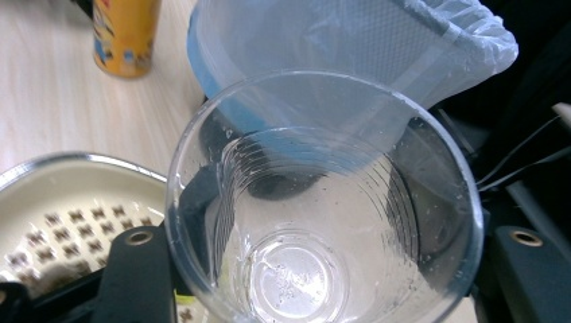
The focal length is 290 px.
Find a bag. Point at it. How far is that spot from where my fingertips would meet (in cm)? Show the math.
Where the fingertips would meet: at (308, 178), depth: about 11.2 cm
Bag: at (350, 41), depth: about 17.9 cm
Ahead = object depth - fingertip depth = 17.9 - 11.2 = 6.7 cm
Right of the fingertips: about 3.1 cm
Down from the fingertips: about -8.0 cm
Distance = sqrt(ahead^2 + right^2 + down^2) = sqrt(6.7^2 + 3.1^2 + (-8.0)^2) = 10.9 cm
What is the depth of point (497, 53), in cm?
19.2
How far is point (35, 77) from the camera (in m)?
0.318
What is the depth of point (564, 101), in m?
1.545
